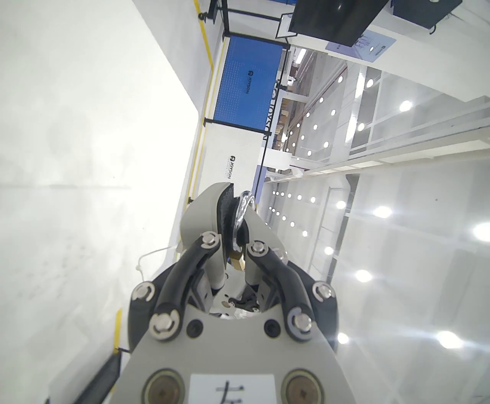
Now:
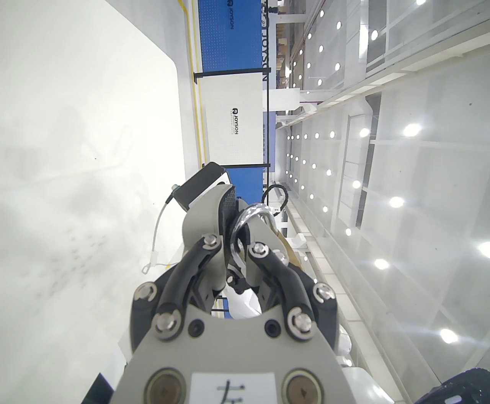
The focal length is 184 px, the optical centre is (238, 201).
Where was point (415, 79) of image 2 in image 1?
[390, 169]
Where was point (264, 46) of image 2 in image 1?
[269, 113]
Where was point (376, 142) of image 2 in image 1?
[350, 215]
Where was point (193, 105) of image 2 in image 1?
[196, 143]
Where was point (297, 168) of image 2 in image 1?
[276, 222]
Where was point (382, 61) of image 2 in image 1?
[364, 149]
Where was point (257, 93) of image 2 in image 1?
[255, 148]
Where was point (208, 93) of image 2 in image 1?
[213, 137]
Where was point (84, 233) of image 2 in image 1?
[78, 242]
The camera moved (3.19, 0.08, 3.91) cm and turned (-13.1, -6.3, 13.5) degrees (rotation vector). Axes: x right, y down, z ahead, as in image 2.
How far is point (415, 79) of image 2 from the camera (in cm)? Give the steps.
Same point in image 1: (390, 169)
Lens distortion: too large to triangulate
Depth ≈ 583.1 cm
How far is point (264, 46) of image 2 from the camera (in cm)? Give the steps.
Same point in image 1: (269, 113)
Lens distortion: too large to triangulate
Depth ≈ 257.6 cm
